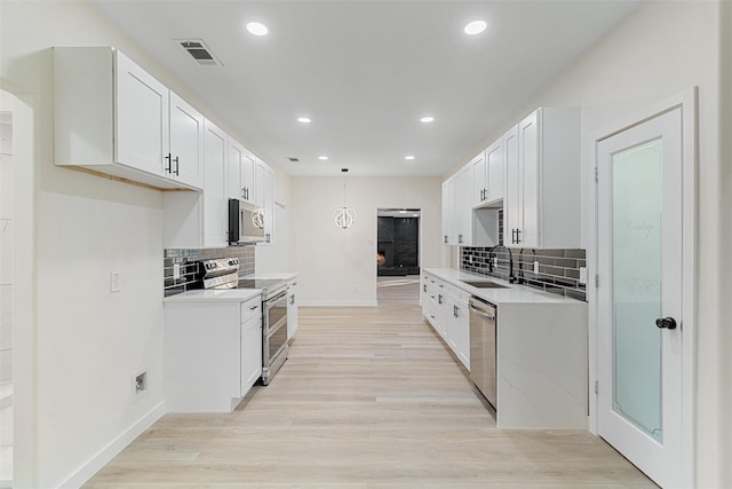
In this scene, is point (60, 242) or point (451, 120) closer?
point (60, 242)

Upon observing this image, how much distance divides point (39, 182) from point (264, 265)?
427 cm

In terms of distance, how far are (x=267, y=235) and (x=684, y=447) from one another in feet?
13.5

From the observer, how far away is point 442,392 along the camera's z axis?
3268 millimetres

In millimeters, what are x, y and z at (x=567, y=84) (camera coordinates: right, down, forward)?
(1605, -1273, 2889)

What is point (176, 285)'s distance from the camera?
3.10 metres

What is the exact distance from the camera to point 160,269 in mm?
2834

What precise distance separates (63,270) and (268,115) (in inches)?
103

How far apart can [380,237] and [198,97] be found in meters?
11.2

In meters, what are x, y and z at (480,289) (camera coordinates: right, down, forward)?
(1.08, 0.42, 3.41)

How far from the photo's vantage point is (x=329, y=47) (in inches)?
102

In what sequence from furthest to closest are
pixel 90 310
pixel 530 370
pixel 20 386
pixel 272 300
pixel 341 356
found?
pixel 341 356, pixel 272 300, pixel 530 370, pixel 90 310, pixel 20 386

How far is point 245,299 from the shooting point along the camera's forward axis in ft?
9.52

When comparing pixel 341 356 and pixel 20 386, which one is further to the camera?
pixel 341 356

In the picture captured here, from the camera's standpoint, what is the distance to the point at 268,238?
4.64 metres

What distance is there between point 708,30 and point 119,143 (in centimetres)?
294

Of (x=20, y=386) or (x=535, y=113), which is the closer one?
(x=20, y=386)

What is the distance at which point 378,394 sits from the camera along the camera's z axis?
10.6 feet

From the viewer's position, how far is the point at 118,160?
1899mm

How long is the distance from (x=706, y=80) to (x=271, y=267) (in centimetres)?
582

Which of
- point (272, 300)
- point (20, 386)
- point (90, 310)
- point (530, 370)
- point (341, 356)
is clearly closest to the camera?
point (20, 386)

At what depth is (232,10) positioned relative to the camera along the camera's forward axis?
86.1 inches

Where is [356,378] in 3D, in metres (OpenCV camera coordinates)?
(-0.10, 1.32, 3.59)
